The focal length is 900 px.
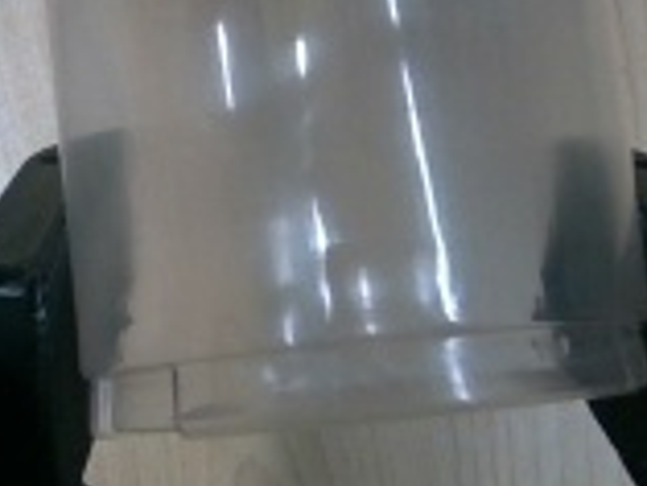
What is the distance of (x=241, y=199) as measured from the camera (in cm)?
6.7

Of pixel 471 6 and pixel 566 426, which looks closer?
pixel 471 6

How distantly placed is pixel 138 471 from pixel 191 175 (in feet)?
0.467

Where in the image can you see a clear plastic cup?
[339, 43]

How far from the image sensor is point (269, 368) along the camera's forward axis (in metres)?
0.069

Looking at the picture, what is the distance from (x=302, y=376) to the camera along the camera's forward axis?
0.069 meters

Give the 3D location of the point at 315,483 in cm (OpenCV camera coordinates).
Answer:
(-0.2, 5.3, 20.3)

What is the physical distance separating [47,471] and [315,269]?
1.06 inches

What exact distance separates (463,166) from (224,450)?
0.143 m

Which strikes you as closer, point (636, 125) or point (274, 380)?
point (274, 380)

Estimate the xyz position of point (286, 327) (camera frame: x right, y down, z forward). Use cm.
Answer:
(-0.3, 0.6, 6.8)

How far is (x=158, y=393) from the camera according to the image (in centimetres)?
7.0

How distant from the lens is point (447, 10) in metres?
0.067

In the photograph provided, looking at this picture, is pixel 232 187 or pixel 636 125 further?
pixel 636 125

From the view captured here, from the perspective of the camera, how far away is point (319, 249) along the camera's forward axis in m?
0.067

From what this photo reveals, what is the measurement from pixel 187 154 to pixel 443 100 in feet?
0.065

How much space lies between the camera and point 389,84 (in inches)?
2.61

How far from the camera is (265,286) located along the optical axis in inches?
2.66
